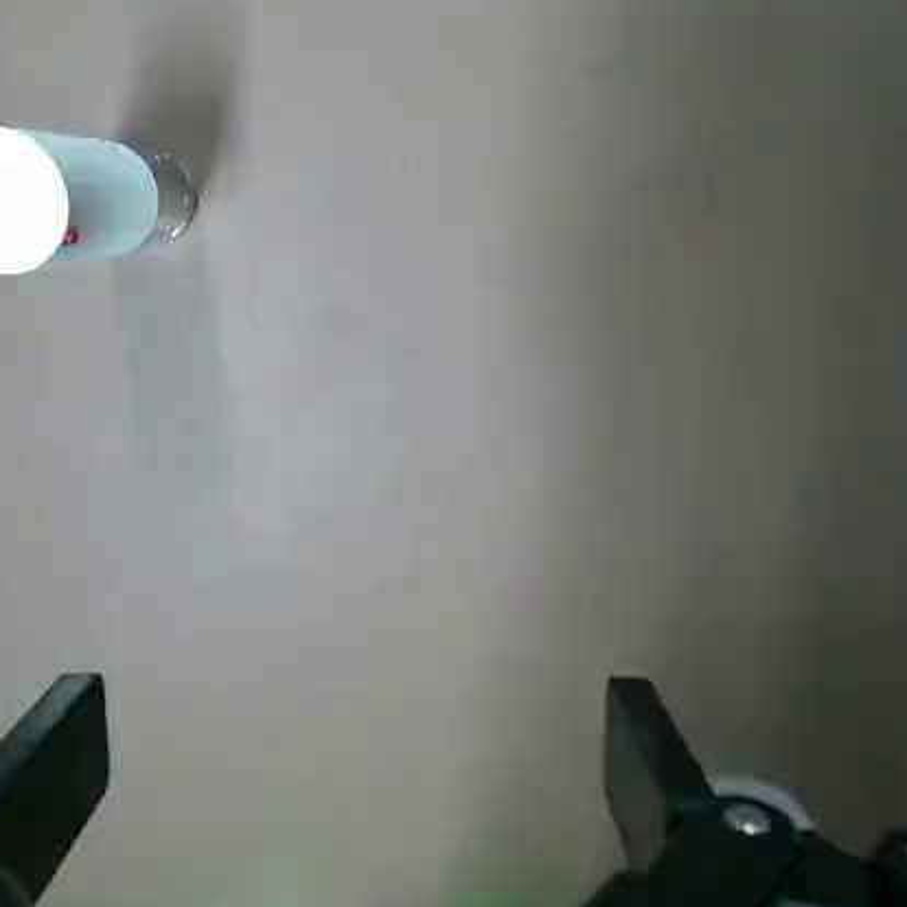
How do I reposition the tool tip sideways and up or down so it's aimed at the white cap at [1, 209]?
left: 16.2 cm, up: 10.9 cm
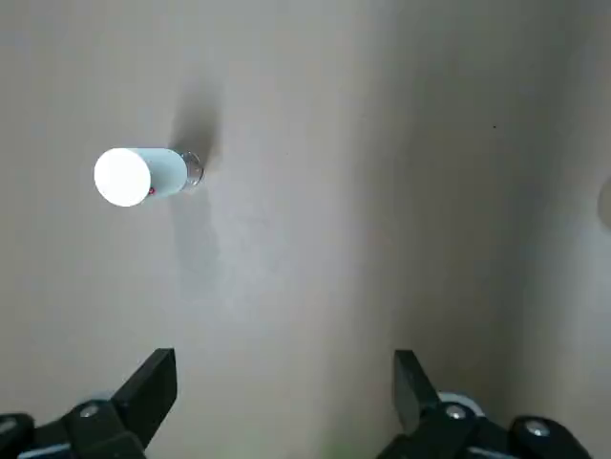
How do I reposition the tool tip sideways and up or down so it's aimed at the white cap at [121, 174]?
left: 18.7 cm, up: 8.4 cm
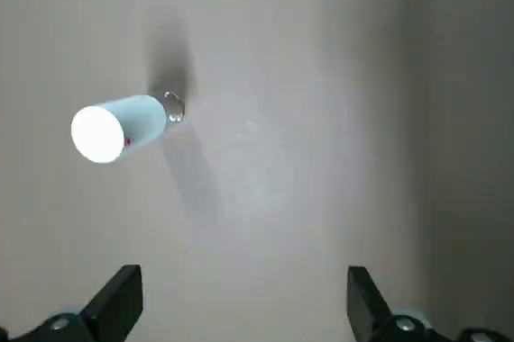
How do I reposition the tool tip sideways and up or down so it's aimed at the white cap at [96, 130]?
left: 17.2 cm, up: 5.3 cm
